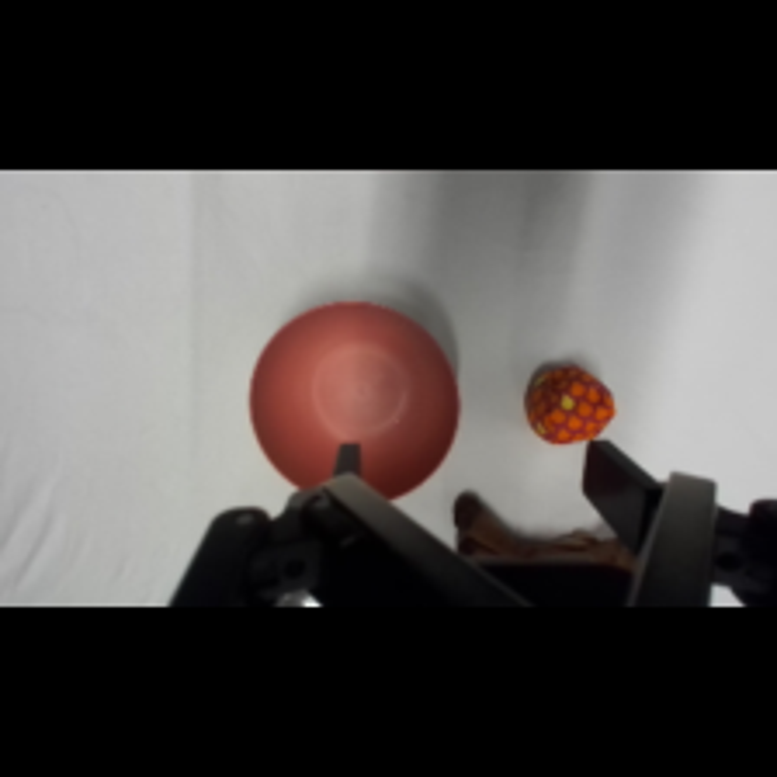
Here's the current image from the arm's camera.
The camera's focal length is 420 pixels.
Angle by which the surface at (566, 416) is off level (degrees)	11°
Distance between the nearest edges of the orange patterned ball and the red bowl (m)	0.064 m
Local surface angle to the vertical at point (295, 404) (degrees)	41°
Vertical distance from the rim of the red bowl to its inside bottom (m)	0.054 m
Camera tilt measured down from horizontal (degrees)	77°
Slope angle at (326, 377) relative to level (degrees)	5°
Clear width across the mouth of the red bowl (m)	0.164 m
